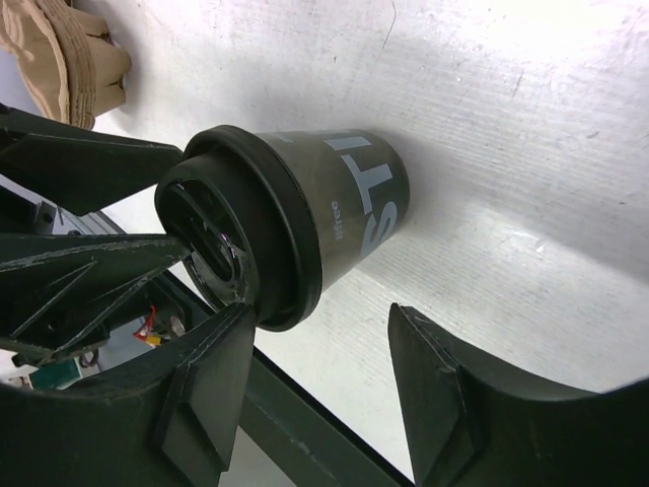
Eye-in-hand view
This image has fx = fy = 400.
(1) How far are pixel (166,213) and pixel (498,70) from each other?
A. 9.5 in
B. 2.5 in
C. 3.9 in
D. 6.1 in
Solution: D
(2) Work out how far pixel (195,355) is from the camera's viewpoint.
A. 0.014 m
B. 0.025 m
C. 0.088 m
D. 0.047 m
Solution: C
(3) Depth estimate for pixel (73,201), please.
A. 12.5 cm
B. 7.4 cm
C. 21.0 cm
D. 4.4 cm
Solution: C
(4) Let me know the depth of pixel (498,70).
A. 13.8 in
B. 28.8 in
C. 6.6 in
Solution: C
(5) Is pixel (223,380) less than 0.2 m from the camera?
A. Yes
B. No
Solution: A
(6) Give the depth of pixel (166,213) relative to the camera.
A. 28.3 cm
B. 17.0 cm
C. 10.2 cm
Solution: B
